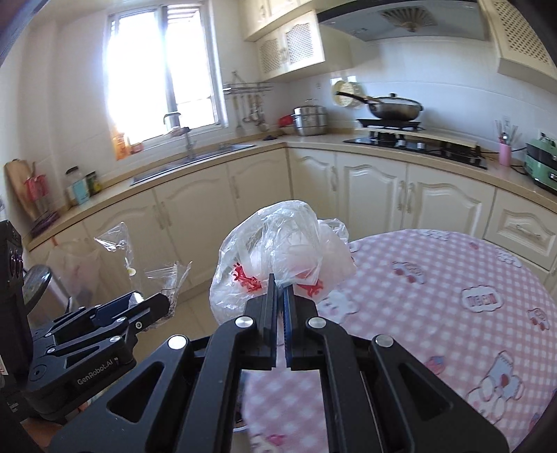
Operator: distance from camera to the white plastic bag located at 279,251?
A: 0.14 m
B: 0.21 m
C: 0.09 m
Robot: A
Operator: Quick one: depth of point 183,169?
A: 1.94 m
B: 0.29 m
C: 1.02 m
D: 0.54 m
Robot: C
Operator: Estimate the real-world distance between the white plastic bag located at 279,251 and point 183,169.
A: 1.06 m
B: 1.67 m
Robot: A
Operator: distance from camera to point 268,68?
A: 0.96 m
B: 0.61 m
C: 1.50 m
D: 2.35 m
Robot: C
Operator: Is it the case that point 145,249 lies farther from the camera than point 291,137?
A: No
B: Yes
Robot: A
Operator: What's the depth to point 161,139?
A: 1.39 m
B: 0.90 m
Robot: A
